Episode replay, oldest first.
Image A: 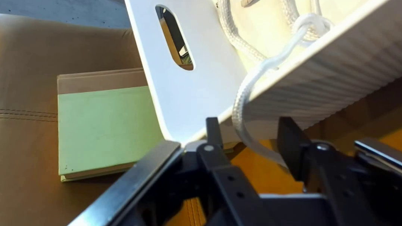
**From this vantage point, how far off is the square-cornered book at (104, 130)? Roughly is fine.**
approximately 0.32 m

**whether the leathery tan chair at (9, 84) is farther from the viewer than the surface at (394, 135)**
yes

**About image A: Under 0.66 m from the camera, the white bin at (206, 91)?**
yes

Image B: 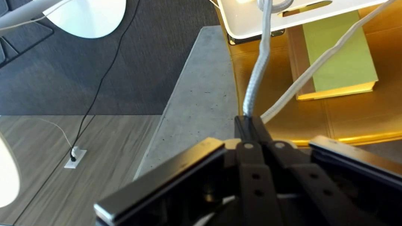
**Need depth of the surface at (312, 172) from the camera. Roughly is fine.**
approximately 0.10 m

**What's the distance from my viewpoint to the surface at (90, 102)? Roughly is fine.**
approximately 1.91 m

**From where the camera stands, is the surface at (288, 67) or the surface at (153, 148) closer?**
the surface at (288, 67)

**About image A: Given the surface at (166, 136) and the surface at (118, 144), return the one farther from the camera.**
the surface at (118, 144)

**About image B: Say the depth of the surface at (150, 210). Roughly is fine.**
approximately 0.09 m

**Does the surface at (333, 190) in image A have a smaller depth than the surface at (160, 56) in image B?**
yes

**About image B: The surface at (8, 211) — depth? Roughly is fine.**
approximately 1.48 m

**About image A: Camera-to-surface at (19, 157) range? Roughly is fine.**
approximately 0.30 m

